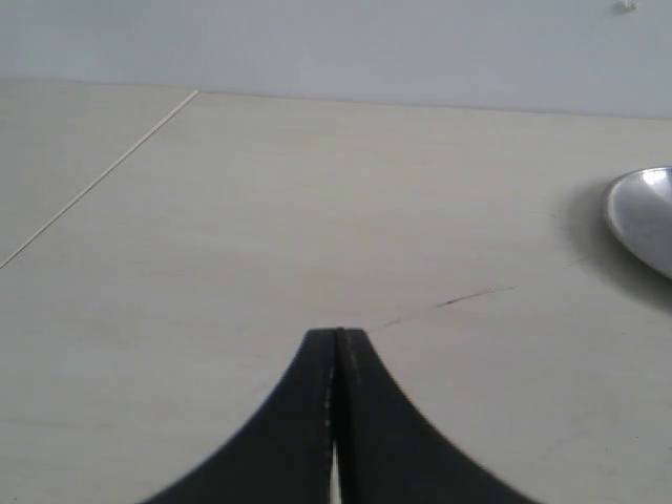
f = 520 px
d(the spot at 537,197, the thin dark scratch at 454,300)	170 mm
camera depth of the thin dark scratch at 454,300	382 mm
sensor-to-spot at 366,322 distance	367 mm
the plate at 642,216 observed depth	450 mm
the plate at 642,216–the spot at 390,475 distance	466 mm
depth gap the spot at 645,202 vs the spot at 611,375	139 mm
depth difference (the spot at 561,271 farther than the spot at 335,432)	303 mm
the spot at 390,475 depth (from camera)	64 mm
